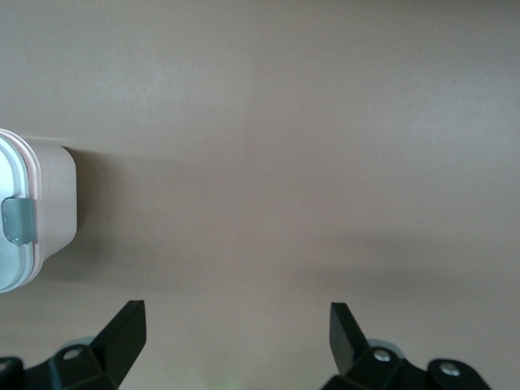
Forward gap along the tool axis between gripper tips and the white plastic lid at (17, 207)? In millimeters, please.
I'd say 273 millimeters.

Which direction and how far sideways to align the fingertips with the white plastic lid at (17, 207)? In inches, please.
Best guess: 12.8 inches to the left.

